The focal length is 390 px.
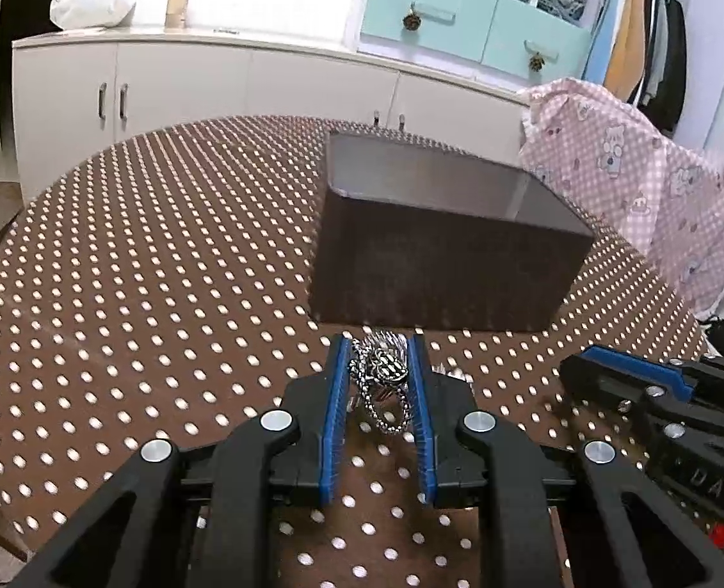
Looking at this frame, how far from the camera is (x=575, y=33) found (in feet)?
2.966

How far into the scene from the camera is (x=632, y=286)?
0.943 ft

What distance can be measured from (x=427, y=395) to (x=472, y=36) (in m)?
1.152

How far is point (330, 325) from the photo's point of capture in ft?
0.617

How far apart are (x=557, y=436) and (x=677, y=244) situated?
0.941m

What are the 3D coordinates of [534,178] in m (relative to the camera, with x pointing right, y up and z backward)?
(0.115, 0.076, -0.239)

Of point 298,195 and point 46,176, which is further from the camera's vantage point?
point 46,176

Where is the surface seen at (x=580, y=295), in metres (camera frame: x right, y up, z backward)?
(0.160, -0.004, -0.260)

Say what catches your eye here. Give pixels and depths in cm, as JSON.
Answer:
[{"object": "checkered metal pendant", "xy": [384, 375], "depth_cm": 12.9}]

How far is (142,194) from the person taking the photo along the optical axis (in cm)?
24.3

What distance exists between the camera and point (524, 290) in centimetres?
19.1

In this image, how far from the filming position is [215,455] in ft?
0.231

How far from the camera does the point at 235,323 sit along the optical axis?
17.6 cm

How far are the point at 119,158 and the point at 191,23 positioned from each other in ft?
3.894

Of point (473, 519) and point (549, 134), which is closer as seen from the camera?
point (473, 519)

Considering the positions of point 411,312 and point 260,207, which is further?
point 260,207

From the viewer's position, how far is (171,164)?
0.952 feet

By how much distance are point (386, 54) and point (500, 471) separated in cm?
110.4
